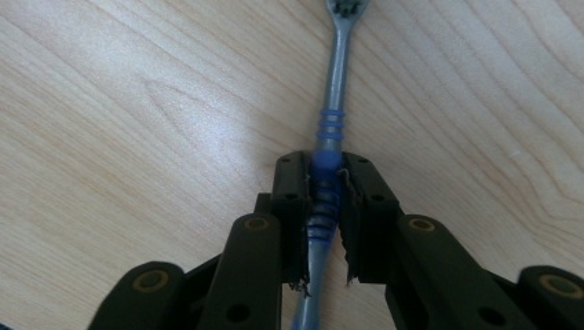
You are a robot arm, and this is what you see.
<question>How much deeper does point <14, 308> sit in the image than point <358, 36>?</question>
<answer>3 cm</answer>
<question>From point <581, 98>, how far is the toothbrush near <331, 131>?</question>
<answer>9 cm</answer>
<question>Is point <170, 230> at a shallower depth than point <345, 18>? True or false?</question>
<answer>False</answer>
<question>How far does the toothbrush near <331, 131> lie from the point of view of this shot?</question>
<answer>9 cm</answer>
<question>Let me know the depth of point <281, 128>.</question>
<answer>10 cm</answer>
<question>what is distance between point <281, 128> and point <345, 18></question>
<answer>4 cm</answer>
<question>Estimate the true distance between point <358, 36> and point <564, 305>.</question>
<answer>8 cm</answer>
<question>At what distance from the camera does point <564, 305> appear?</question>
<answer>5 cm</answer>
